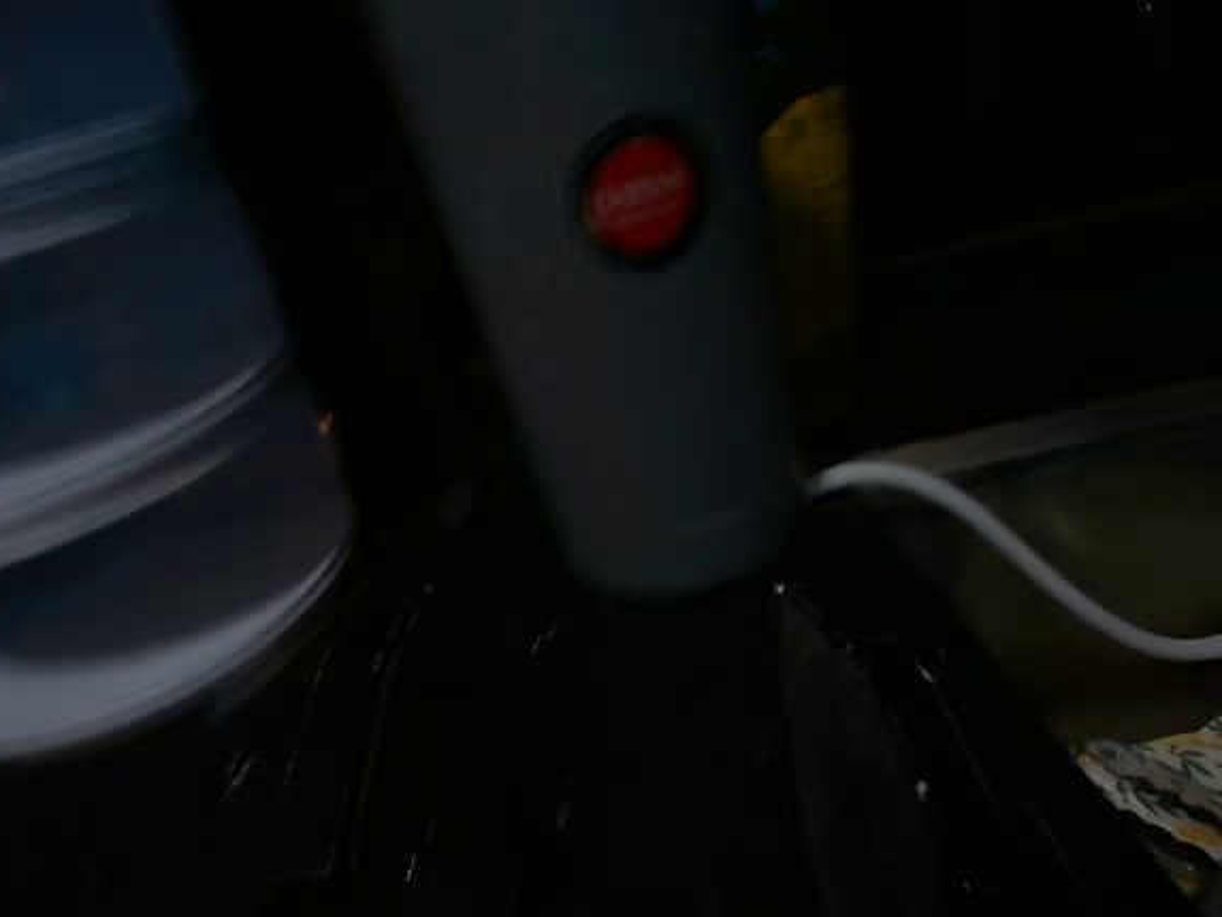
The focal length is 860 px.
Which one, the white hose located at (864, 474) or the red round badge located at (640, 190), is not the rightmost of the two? the red round badge
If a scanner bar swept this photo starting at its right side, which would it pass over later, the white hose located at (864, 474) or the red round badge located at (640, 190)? the red round badge
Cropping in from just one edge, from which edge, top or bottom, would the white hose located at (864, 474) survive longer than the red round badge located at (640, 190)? top
